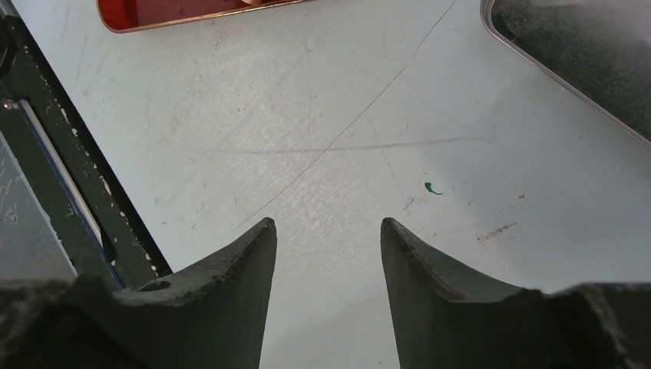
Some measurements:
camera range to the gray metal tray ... 169 millimeters.
